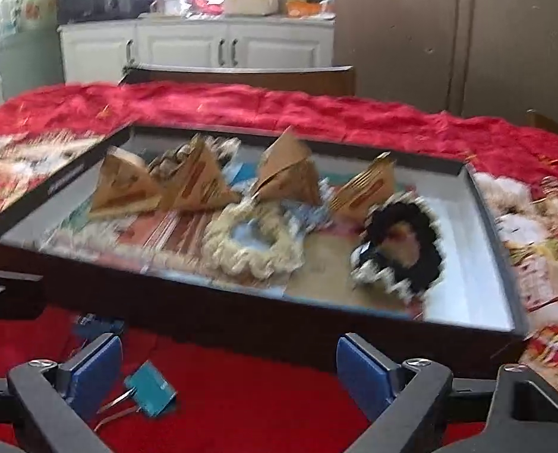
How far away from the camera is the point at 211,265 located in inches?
10.95

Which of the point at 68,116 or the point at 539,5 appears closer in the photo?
the point at 68,116

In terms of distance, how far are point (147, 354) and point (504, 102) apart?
1.439m

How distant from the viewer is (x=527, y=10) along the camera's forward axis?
1.141 m

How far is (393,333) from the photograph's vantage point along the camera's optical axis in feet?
0.633

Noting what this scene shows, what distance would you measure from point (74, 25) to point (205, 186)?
2039 millimetres

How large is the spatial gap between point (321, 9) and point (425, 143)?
4.924 ft

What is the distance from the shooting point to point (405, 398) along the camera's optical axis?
3.12 inches

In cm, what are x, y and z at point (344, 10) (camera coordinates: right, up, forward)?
(22.6, 69.1, 129.7)

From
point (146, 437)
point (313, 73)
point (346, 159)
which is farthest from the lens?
point (313, 73)

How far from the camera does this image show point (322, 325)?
0.200 metres

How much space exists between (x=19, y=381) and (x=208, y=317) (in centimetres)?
14.1

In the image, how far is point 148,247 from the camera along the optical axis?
0.962ft

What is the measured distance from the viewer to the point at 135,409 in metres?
0.187

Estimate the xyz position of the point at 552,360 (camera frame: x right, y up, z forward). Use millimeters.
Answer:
(163, -77, 217)

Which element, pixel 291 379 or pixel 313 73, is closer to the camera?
pixel 291 379

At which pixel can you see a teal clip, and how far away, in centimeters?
(151, 387), 19.3 centimeters

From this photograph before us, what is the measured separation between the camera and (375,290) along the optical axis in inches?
10.40
